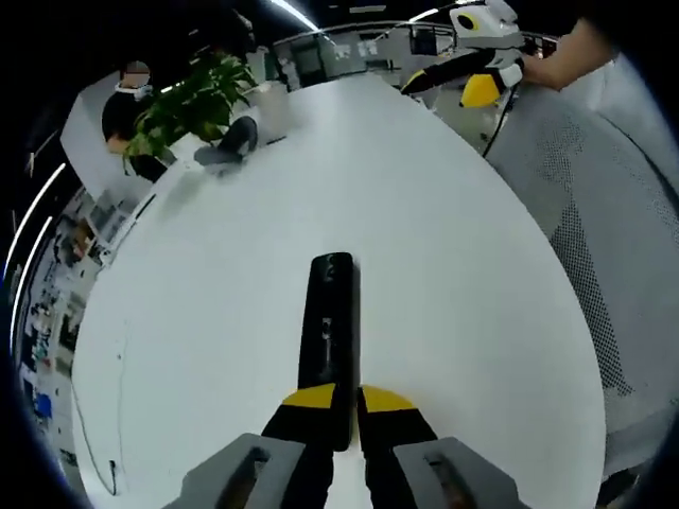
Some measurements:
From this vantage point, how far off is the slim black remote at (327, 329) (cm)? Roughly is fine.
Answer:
14
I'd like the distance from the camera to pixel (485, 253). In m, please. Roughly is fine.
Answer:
0.18
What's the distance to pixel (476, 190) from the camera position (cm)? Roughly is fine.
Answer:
22
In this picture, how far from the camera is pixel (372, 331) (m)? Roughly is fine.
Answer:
0.16
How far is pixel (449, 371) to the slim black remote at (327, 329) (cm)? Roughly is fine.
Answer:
9
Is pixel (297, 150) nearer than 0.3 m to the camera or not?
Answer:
Nope.
